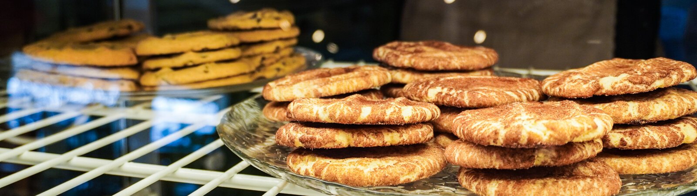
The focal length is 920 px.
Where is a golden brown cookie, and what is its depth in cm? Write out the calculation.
Location: (369, 164)
Endpoints: (288, 165), (445, 162)
Size in the image = √((445 − 288)² + (165 − 162)²) = 157 px
Actual size ≈ 9.2 cm
Distance from the camera = focal length × actual size ÷ size in the image = 920 × 9.2 ÷ 157 = 53.9 cm
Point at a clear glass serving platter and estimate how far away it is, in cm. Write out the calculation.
Location: (139, 94)
Endpoints: (11, 91), (320, 63)
Size in the image = √((320 − 11)² + (91 − 63)²) = 310 px
Actual size ≈ 26.6 cm
Distance from the camera = focal length × actual size ÷ size in the image = 920 × 26.6 ÷ 310 = 78.9 cm
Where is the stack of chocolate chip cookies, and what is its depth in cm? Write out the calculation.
Location: (167, 54)
Endpoints: (17, 65), (297, 42)
Size in the image = √((297 − 17)² + (65 − 42)²) = 281 px
Actual size ≈ 25.1 cm
Distance from the camera = focal length × actual size ÷ size in the image = 920 × 25.1 ÷ 281 = 82.2 cm
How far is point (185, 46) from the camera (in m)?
0.812
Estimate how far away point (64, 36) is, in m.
0.828
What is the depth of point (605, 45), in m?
0.939
